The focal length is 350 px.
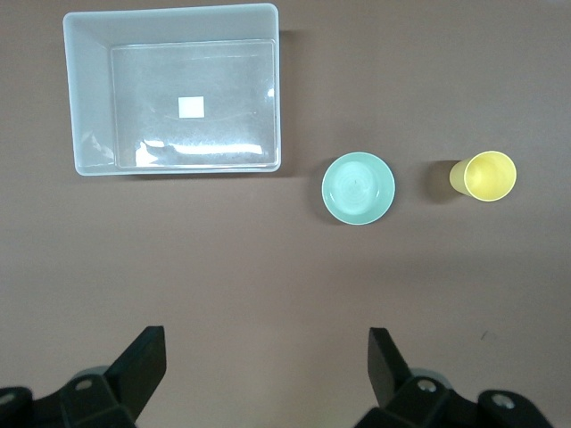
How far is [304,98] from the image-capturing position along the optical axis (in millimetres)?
600

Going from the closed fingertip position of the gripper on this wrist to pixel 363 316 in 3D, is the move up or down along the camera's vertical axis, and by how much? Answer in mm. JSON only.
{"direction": "down", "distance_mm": 119}

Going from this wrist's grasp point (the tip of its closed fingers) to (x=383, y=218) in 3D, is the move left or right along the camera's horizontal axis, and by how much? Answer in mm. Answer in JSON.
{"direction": "right", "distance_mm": 180}

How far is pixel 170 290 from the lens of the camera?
64.9cm

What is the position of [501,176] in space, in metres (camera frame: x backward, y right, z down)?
(-0.542, 0.338, -0.066)

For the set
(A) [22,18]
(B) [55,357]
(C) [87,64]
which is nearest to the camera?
(C) [87,64]

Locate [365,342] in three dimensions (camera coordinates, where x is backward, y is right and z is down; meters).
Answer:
(-0.643, 0.144, 0.233)

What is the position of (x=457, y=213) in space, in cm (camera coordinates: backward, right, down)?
(-61.1, 30.0, -0.8)

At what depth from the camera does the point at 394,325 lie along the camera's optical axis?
0.636 metres

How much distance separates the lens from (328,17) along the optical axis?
22.94 inches

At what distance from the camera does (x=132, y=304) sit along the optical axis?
2.151 ft

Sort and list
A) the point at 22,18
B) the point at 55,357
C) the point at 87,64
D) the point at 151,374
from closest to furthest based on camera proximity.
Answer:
the point at 151,374, the point at 87,64, the point at 22,18, the point at 55,357

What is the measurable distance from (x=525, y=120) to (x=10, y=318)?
1020 millimetres

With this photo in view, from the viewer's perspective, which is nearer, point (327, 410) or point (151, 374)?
point (151, 374)

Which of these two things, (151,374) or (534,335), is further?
(534,335)

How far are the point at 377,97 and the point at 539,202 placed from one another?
13.33 inches

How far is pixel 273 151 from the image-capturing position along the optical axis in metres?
0.613

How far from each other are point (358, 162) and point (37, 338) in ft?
2.307

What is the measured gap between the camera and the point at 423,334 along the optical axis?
0.636 meters

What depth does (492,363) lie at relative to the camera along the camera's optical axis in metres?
0.635

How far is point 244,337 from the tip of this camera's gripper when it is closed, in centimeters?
52.0

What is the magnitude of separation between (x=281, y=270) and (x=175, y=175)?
0.851ft

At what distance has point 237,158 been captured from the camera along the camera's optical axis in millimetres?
617

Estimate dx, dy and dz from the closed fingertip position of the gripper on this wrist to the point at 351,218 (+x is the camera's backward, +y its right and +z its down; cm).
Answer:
(-44.0, 12.1, -6.2)

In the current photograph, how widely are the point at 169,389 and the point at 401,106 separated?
684mm

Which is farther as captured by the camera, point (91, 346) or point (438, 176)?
point (91, 346)

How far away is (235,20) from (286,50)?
10.3cm
